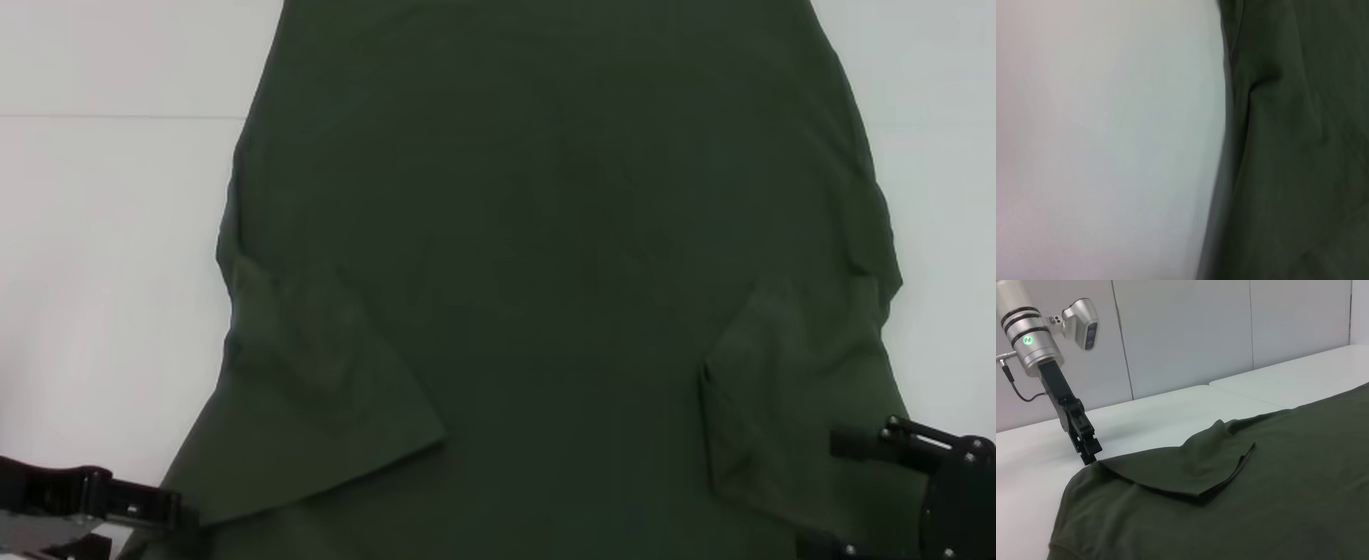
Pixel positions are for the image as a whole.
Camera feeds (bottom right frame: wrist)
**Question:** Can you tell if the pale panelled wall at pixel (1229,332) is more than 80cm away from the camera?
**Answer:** yep

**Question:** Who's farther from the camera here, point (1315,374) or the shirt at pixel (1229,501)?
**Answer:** point (1315,374)

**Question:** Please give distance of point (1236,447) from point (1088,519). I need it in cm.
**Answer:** 24.5cm

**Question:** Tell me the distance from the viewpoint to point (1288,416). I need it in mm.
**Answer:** 663mm

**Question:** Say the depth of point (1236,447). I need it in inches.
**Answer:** 21.5in

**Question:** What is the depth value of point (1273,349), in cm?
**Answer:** 110.8cm

